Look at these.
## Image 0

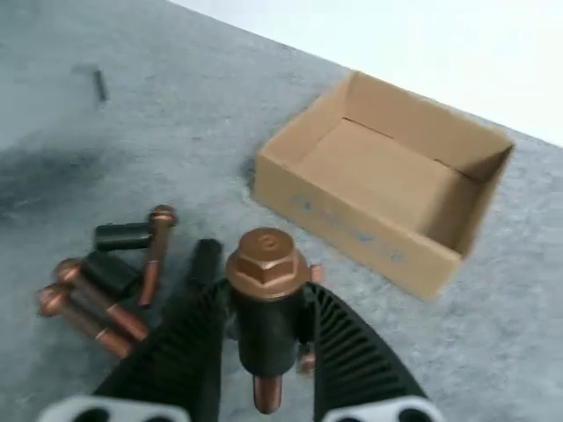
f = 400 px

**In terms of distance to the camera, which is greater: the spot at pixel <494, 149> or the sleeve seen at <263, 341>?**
the spot at pixel <494, 149>

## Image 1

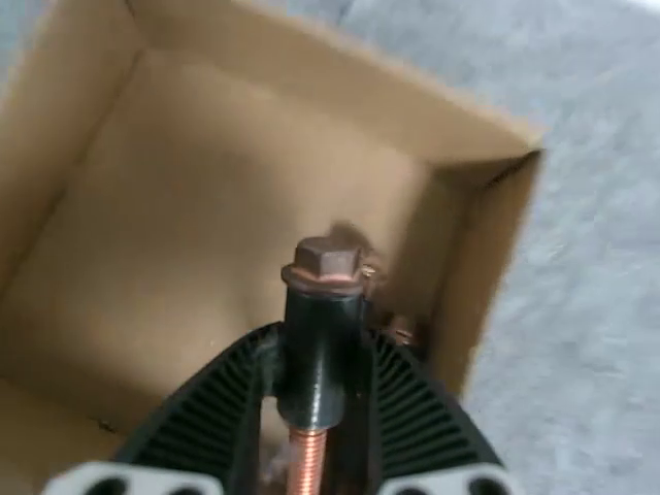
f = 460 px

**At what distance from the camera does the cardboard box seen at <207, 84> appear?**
approximately 19.8 centimeters

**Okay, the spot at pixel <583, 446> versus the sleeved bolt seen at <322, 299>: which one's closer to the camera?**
the sleeved bolt seen at <322, 299>

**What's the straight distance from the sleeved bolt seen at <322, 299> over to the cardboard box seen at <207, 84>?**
approximately 13.5 centimeters

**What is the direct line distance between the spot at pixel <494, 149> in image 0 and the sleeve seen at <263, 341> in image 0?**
approximately 29.2 centimeters

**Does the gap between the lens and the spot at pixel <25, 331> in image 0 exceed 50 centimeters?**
no

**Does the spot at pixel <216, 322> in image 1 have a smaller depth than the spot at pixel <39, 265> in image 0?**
yes

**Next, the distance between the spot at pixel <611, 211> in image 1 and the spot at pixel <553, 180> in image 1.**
approximately 2.9 centimeters

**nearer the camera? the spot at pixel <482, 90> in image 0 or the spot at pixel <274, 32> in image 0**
the spot at pixel <482, 90> in image 0

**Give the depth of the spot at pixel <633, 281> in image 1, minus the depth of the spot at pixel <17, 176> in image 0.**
-10.2 centimeters

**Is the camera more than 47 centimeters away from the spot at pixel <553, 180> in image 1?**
no

